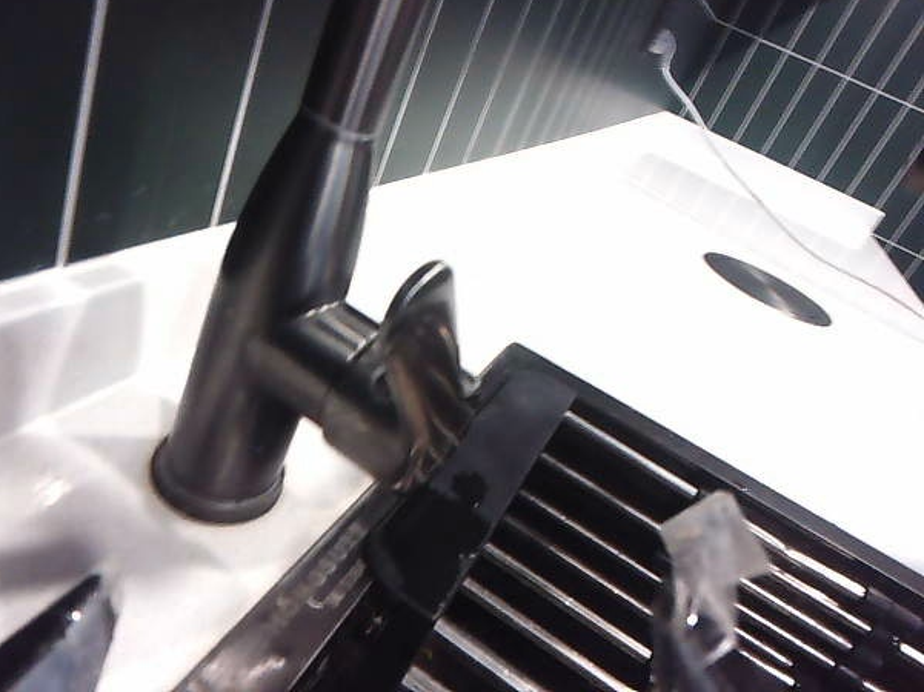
claw tip to the ribbed rack at pixel 617,571 distance (meters)	0.35
